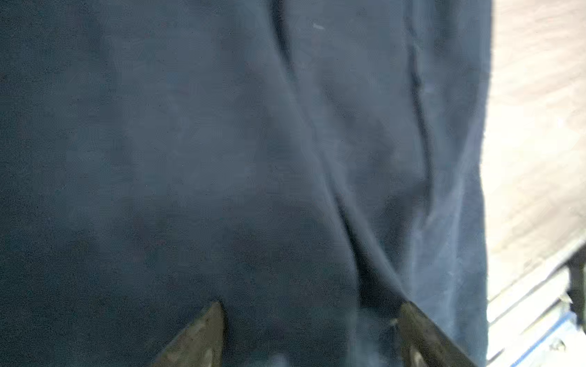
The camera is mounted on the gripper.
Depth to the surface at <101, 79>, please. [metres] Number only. 0.078
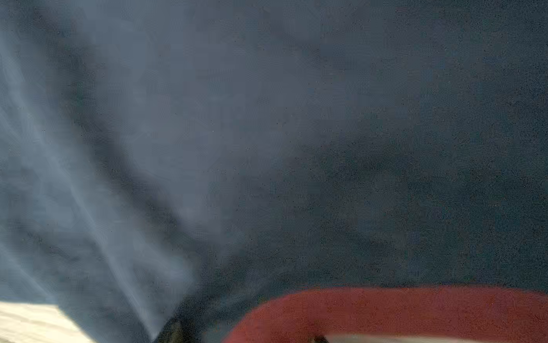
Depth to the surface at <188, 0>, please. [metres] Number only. 0.064
